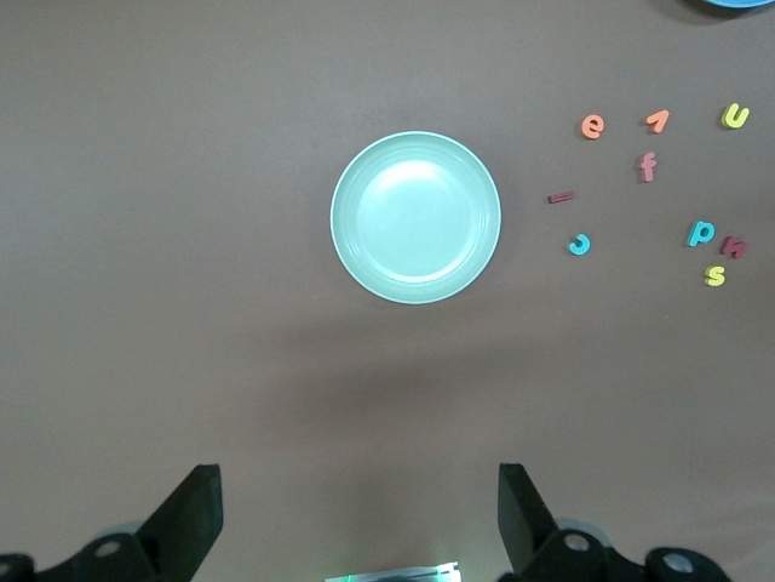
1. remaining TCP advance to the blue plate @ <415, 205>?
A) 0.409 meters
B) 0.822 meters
A
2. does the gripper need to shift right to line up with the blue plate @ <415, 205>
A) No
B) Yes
B
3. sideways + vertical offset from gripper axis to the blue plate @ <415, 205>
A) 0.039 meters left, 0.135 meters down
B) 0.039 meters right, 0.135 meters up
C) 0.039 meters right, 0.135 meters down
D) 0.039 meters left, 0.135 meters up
B
